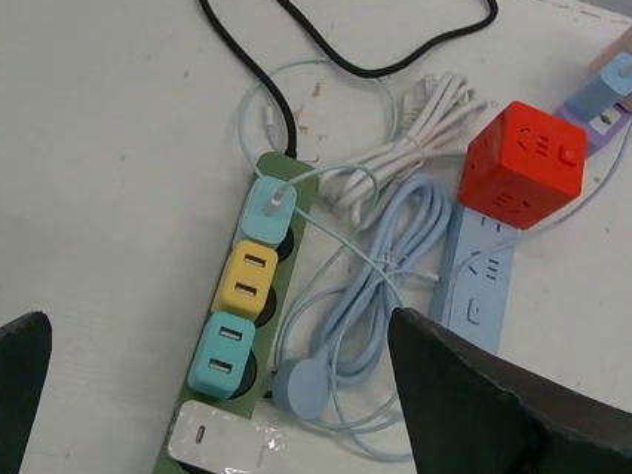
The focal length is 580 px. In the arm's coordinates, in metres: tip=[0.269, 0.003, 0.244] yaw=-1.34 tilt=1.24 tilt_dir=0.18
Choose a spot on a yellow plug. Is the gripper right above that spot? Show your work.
Yellow plug: at (251, 277)
Where the gripper would land: (178, 402)
Offset right in the picture ≈ 0.035 m
Offset up in the picture ≈ 0.064 m
Picture right, in the arm's axes = (cos(yaw), sin(yaw)) = (cos(-1.34), sin(-1.34)) = (0.229, -0.973)
Picture up, in the arm's axes = (-sin(yaw), cos(yaw)) = (0.973, 0.229)
Move = offset right * picture right + offset up * picture up = 0.035 * (0.229, -0.973) + 0.064 * (0.973, 0.229) = (0.070, -0.019) m
Target = tip + move = (0.269, 0.003) + (0.070, -0.019) = (0.339, -0.016) m
Distance to move = sqrt(0.070^2 + (-0.019)^2) = 0.073 m
Lined up (within 0.02 m)? 0.073 >= 0.02, so no
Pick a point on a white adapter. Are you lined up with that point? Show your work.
White adapter: at (230, 446)
Where the gripper would land: (178, 402)
Offset right in the picture ≈ 0.024 m
Offset up in the picture ≈ -0.026 m
Picture right, in the arm's axes = (cos(yaw), sin(yaw)) = (cos(-1.34), sin(-1.34)) = (0.229, -0.973)
Picture up, in the arm's axes = (-sin(yaw), cos(yaw)) = (0.973, 0.229)
Move = offset right * picture right + offset up * picture up = 0.024 * (0.229, -0.973) + (-0.026) * (0.973, 0.229) = (-0.020, -0.029) m
Target = tip + move = (0.269, 0.003) + (-0.020, -0.029) = (0.249, -0.026) m
Distance to move = sqrt((-0.020)^2 + (-0.029)^2) = 0.035 m
Lined up (within 0.02 m)? 0.035 >= 0.02, so no
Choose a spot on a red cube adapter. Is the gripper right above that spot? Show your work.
Red cube adapter: at (522, 165)
Where the gripper would land: (178, 402)
Offset right in the picture ≈ 0.214 m
Offset up in the picture ≈ 0.147 m
Picture right, in the arm's axes = (cos(yaw), sin(yaw)) = (cos(-1.34), sin(-1.34)) = (0.229, -0.973)
Picture up, in the arm's axes = (-sin(yaw), cos(yaw)) = (0.973, 0.229)
Move = offset right * picture right + offset up * picture up = 0.214 * (0.229, -0.973) + 0.147 * (0.973, 0.229) = (0.192, -0.175) m
Target = tip + move = (0.269, 0.003) + (0.192, -0.175) = (0.461, -0.172) m
Distance to move = sqrt(0.192^2 + (-0.175)^2) = 0.260 m
Lined up (within 0.02 m)? 0.260 >= 0.02, so no
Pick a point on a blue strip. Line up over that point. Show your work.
Blue strip: at (481, 284)
Where the gripper would land: (178, 402)
Offset right in the picture ≈ 0.206 m
Offset up in the picture ≈ 0.082 m
Picture right, in the arm's axes = (cos(yaw), sin(yaw)) = (cos(-1.34), sin(-1.34)) = (0.229, -0.973)
Picture up, in the arm's axes = (-sin(yaw), cos(yaw)) = (0.973, 0.229)
Move = offset right * picture right + offset up * picture up = 0.206 * (0.229, -0.973) + 0.082 * (0.973, 0.229) = (0.127, -0.182) m
Target = tip + move = (0.269, 0.003) + (0.127, -0.182) = (0.396, -0.179) m
Distance to move = sqrt(0.127^2 + (-0.182)^2) = 0.222 m
Lined up already (within 0.02 m)? 0.222 >= 0.02, so no
